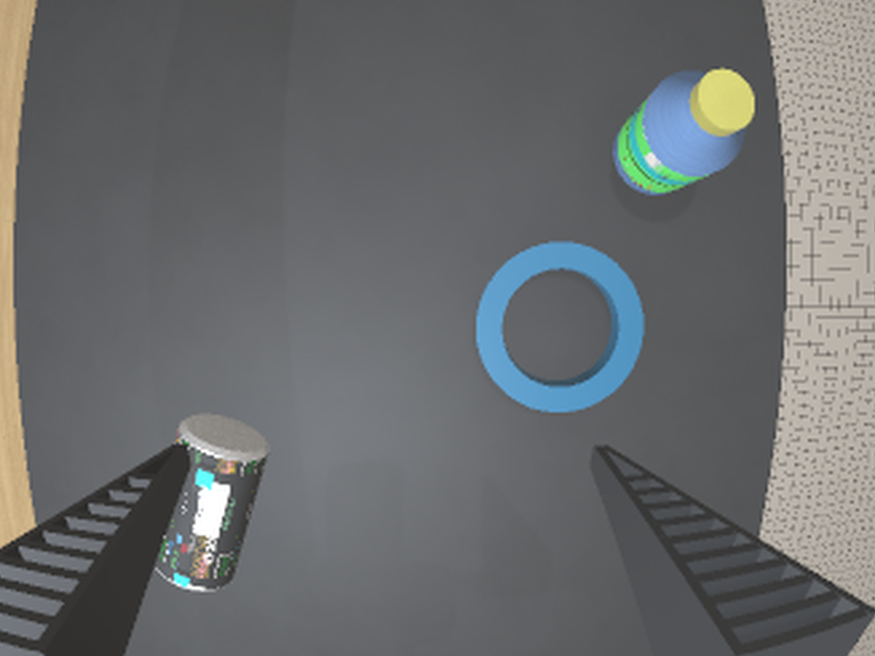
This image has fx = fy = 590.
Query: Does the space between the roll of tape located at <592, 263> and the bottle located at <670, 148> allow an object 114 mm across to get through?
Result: No.
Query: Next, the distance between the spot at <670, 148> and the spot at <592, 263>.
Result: 102 mm.
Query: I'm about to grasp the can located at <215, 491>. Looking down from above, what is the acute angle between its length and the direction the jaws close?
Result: 72°.
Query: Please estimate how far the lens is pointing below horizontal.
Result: 82°.
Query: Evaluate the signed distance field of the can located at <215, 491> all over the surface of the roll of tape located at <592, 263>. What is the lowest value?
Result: 161 mm.
